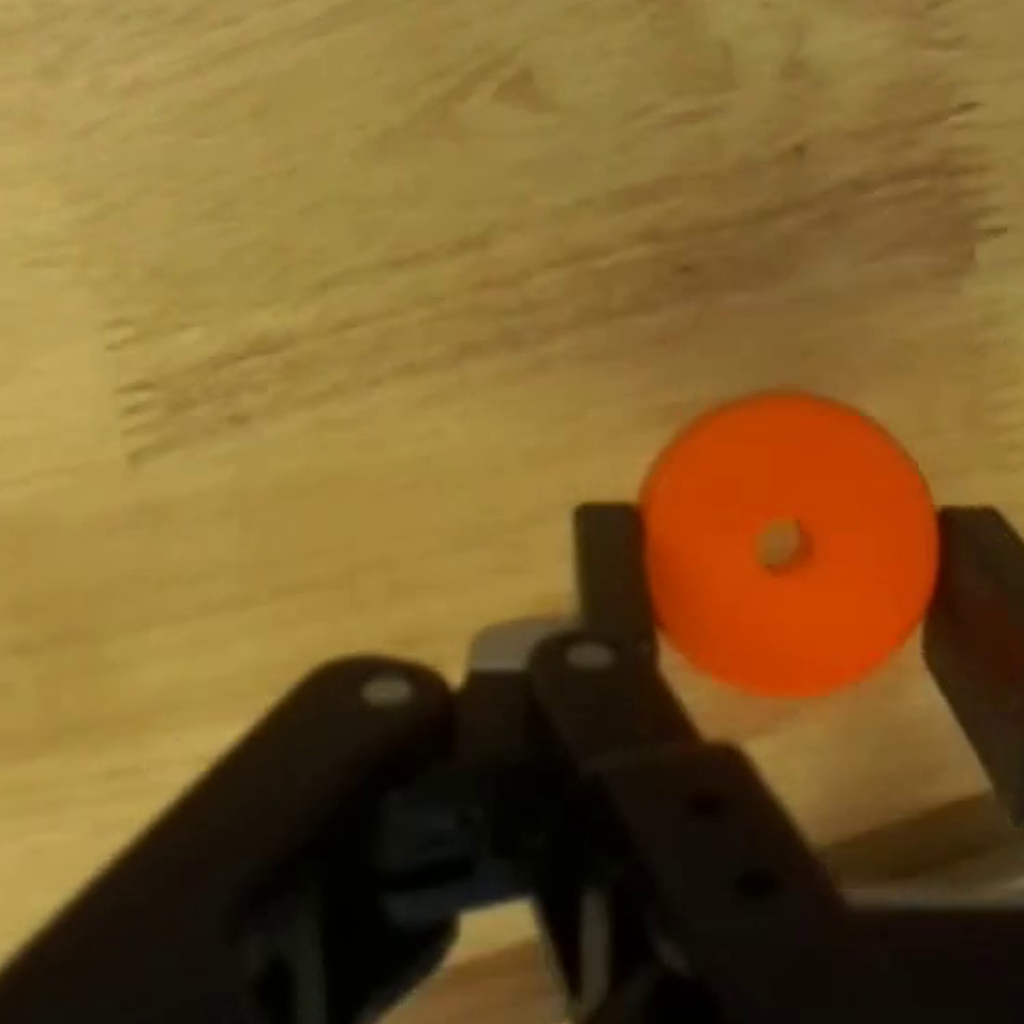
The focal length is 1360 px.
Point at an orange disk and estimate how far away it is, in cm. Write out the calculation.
Pixel: (792, 621)
Edges: (789, 392), (789, 697)
Apparent size = 697 - 392 = 305 px
Real size ≈ 3.5 cm
Distance from the camera = focal length · real size / apparent size = 1360 · 3.5 / 305 = 15.6 cm
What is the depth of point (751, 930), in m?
0.083
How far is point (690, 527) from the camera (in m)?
0.158
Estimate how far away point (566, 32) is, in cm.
20.1
